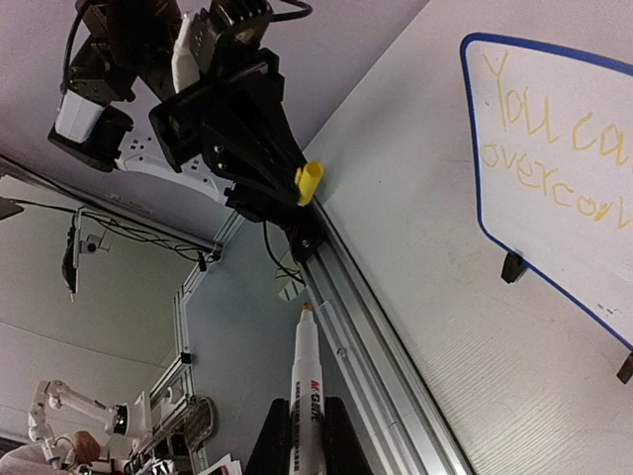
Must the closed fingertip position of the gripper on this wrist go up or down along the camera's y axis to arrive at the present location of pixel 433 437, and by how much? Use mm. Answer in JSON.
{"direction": "down", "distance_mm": 163}

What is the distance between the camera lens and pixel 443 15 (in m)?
0.533

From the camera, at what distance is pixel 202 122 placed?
0.199 meters

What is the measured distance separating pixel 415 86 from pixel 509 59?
0.380 meters

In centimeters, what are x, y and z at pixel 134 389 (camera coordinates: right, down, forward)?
(-89.1, 76.7, 145.5)

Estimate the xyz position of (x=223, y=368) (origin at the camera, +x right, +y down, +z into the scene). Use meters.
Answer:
(-0.182, 0.274, 0.666)

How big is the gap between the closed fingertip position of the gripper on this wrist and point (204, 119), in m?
0.177

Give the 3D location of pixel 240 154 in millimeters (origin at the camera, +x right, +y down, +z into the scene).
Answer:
(-44, -53, 209)

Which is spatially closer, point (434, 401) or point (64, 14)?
point (434, 401)

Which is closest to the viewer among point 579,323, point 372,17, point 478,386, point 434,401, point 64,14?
point 579,323

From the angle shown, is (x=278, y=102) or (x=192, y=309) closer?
(x=278, y=102)

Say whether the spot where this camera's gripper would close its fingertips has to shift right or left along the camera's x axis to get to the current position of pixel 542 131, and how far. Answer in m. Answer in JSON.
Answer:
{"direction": "right", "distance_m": 0.159}

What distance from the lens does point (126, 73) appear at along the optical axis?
0.800 feet

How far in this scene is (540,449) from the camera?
224 millimetres

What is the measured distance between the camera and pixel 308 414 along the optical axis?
0.084 metres

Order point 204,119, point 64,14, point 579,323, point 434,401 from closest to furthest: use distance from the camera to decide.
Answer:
1. point 204,119
2. point 579,323
3. point 434,401
4. point 64,14

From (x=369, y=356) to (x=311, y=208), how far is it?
295mm

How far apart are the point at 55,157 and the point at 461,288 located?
2.537 ft

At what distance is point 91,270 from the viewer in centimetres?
135.0

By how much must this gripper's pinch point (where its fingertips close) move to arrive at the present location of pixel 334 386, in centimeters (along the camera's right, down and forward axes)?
(3.2, 15.2, 34.2)

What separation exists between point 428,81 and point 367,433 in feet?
1.769

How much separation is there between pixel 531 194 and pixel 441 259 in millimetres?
170

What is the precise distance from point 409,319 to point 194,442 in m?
0.556

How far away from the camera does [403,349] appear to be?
0.384 meters

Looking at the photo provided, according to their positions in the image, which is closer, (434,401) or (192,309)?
(434,401)

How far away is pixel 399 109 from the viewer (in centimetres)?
54.2

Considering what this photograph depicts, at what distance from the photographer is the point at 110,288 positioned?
1.406 meters
